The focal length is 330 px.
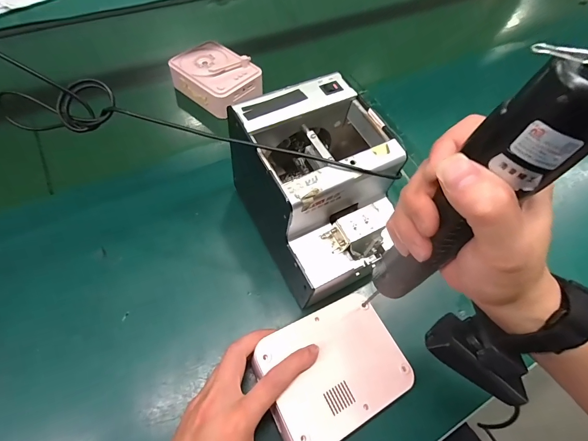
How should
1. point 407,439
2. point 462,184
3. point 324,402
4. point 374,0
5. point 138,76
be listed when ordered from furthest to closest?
1. point 374,0
2. point 138,76
3. point 407,439
4. point 324,402
5. point 462,184

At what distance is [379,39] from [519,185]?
809 mm

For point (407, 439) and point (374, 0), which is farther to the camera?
point (374, 0)

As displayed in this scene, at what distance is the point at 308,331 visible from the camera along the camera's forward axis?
30.7 centimetres

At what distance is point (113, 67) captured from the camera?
0.682 m

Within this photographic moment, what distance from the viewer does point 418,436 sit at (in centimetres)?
32.4

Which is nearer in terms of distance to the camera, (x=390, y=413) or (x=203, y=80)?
(x=390, y=413)

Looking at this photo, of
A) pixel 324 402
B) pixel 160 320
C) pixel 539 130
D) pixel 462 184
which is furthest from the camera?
pixel 160 320

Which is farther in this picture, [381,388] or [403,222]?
[381,388]

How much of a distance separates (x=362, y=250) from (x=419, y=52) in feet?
2.404

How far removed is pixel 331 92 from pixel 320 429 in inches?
11.83

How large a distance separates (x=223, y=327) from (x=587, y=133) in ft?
1.103

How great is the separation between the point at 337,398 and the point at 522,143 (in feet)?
0.785

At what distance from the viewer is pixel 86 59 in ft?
2.147

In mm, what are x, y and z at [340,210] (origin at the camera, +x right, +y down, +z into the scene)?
(48, -10, 345)

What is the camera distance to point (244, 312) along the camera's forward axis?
0.369 metres

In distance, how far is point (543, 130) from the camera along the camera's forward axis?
0.135 metres

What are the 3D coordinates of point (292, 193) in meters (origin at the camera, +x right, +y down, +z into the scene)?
(-0.001, -0.022, 0.270)

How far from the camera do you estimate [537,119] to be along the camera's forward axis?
135 millimetres

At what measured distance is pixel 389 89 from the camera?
2.722ft

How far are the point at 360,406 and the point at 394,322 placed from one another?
121mm

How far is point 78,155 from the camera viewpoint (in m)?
0.465

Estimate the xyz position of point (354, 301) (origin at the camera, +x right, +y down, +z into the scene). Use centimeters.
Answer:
(6.2, 8.2, 33.7)
